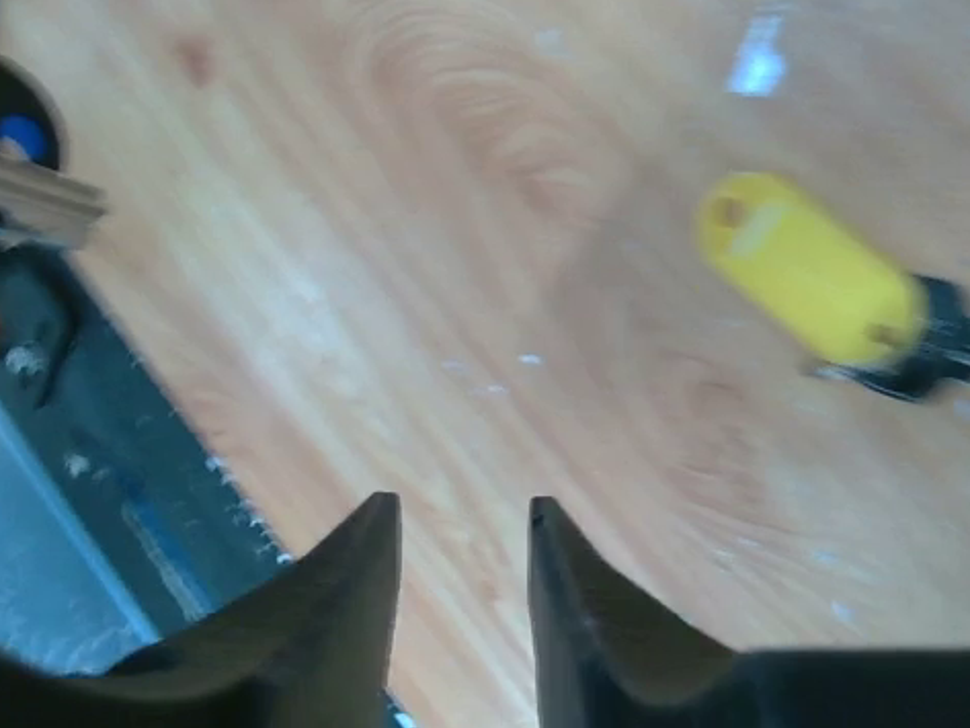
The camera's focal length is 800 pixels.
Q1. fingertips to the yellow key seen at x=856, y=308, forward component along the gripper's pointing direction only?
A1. Ignoring sideways offset, the yellow key seen at x=856, y=308 is ahead of the fingertips along the approach axis by 3.5 cm.

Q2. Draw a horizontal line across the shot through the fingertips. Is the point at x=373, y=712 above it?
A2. No.

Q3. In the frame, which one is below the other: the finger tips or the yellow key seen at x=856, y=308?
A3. The finger tips appear below the yellow key seen at x=856, y=308 in the frame.

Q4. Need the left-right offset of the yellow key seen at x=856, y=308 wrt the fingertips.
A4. Measured sideways from the fingers, the position of the yellow key seen at x=856, y=308 is 7.7 cm to the right.

